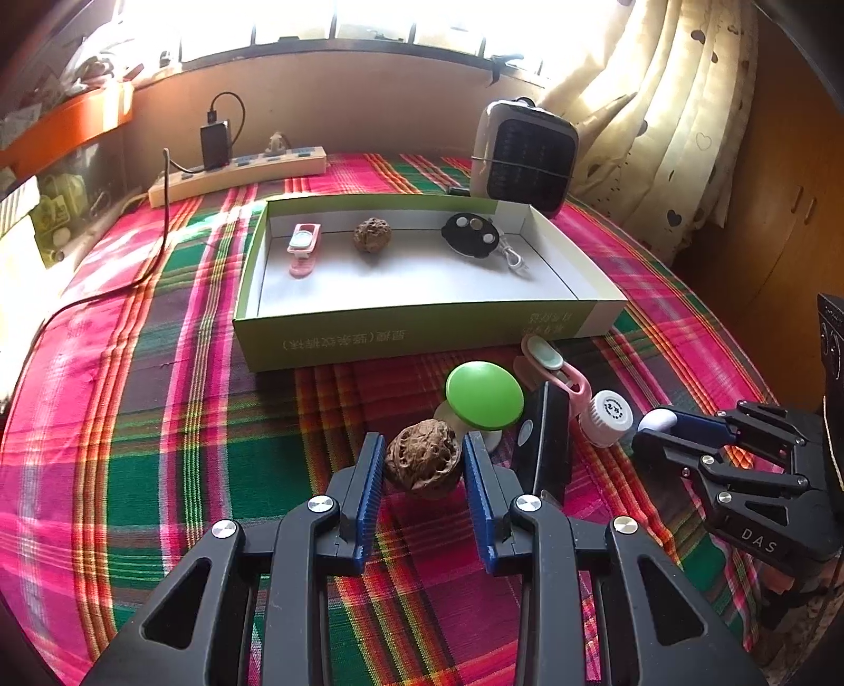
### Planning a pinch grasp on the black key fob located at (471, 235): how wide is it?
4.8 centimetres.

